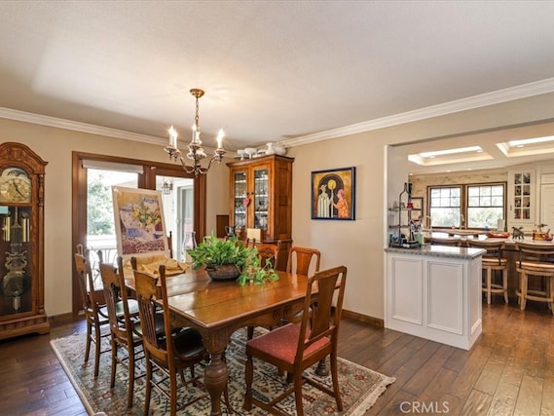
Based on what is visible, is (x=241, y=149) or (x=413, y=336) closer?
(x=413, y=336)

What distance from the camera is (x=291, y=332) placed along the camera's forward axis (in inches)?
87.9

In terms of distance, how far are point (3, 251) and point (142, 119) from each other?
6.80 feet

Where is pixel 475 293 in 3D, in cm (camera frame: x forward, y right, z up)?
(320, 215, -93)

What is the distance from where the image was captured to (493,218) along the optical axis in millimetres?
7166

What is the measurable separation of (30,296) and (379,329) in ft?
13.2

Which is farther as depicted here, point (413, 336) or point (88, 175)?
point (88, 175)

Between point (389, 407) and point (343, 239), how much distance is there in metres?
2.19

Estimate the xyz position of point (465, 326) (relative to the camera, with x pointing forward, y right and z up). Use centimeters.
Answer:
(299, 191, -120)

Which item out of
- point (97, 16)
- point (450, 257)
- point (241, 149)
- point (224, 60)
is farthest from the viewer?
point (241, 149)

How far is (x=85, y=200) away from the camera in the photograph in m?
3.96

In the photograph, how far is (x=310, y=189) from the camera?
4448 mm

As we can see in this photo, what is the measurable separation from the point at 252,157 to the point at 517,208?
6.22m

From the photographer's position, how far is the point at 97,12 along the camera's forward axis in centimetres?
171

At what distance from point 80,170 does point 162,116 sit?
1.38 meters

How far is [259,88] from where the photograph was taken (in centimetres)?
274

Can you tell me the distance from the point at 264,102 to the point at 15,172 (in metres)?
2.81

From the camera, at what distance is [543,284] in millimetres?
4376

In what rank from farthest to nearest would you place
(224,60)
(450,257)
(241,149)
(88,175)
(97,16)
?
(241,149) → (88,175) → (450,257) → (224,60) → (97,16)

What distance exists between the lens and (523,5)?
162cm

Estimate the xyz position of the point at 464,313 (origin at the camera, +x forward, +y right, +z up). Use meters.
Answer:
(3.00, 1.91, -1.07)

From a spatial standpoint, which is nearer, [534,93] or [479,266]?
[534,93]

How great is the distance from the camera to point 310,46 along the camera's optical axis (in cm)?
204
